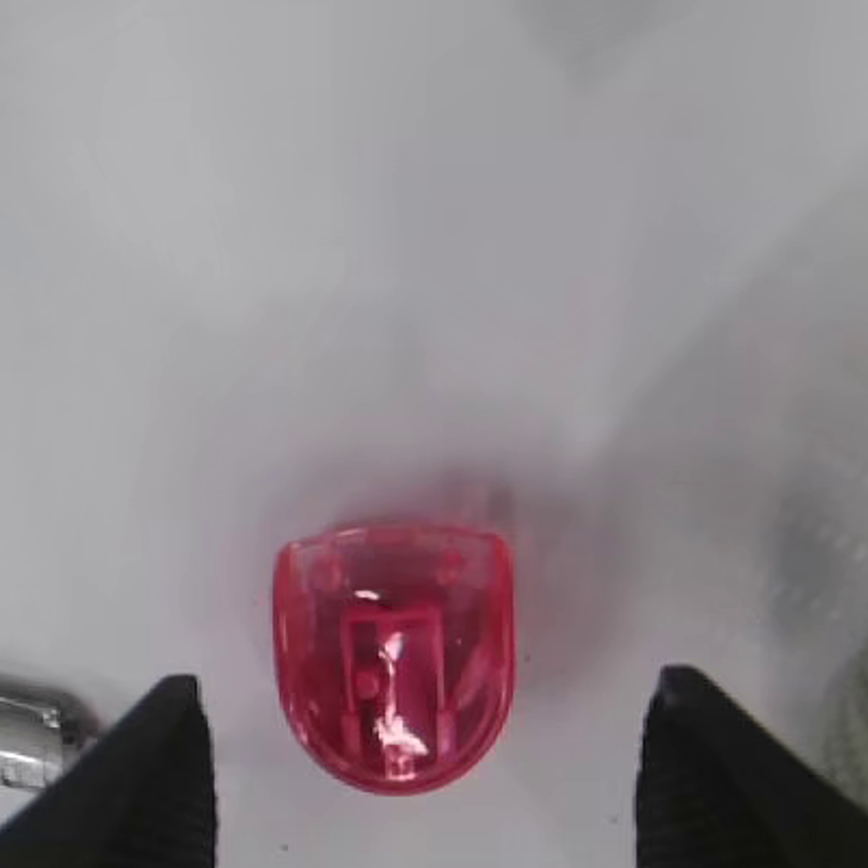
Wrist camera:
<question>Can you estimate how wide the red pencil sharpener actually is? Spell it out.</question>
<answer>Thirty-six millimetres</answer>
